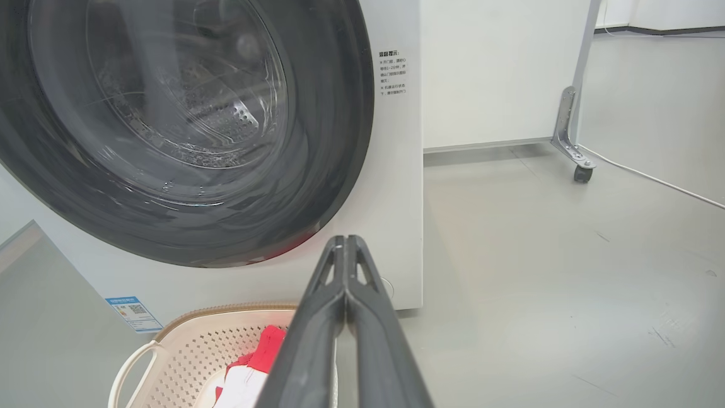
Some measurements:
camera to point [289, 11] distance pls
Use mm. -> That's 324 mm.
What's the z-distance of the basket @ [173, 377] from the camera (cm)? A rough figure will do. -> 45 cm from the camera.
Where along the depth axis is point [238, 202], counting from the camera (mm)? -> That's 433 mm.
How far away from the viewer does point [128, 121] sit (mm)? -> I'd say 425 mm.
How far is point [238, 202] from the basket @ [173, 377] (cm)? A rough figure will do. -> My estimate is 30 cm.
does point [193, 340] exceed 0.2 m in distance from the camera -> Yes.
